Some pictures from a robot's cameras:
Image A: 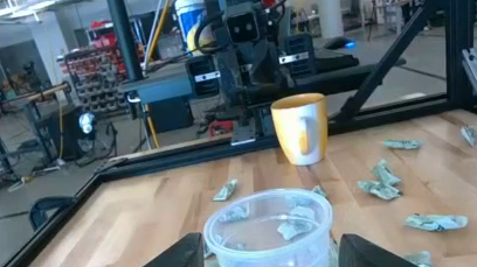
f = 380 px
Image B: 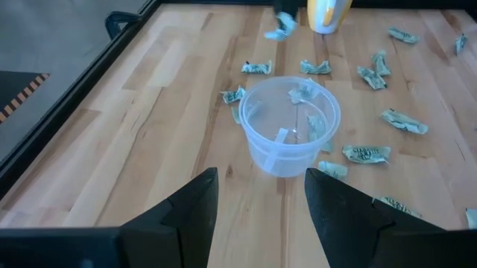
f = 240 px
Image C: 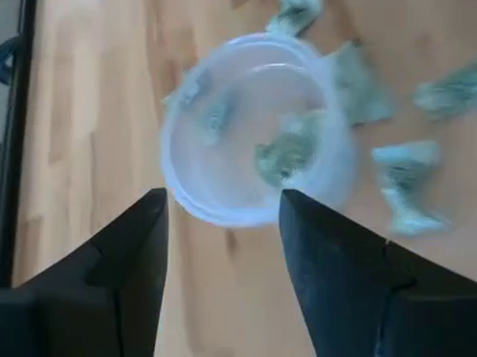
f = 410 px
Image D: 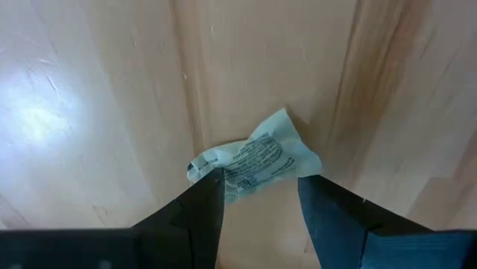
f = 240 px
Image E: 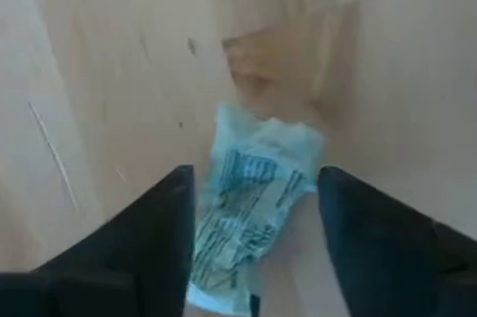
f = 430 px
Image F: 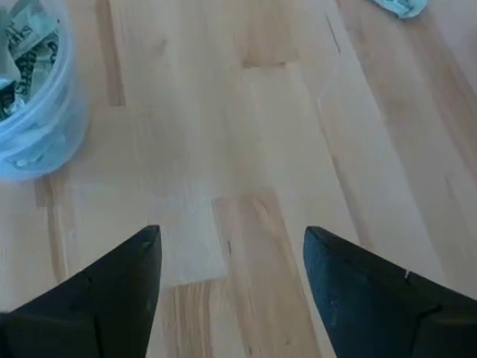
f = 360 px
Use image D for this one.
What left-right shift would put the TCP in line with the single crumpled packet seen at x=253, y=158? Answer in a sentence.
The off-center distance of the single crumpled packet seen at x=253, y=158 from the gripper centerline is 0.5 cm to the left.
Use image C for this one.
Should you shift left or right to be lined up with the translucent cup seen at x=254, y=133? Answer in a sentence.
To grasp the translucent cup seen at x=254, y=133, the jaws have to slide right.
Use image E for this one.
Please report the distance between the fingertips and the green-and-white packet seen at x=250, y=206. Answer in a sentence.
The Euclidean distance from the gripper fingertips to the green-and-white packet seen at x=250, y=206 is 0.8 cm.
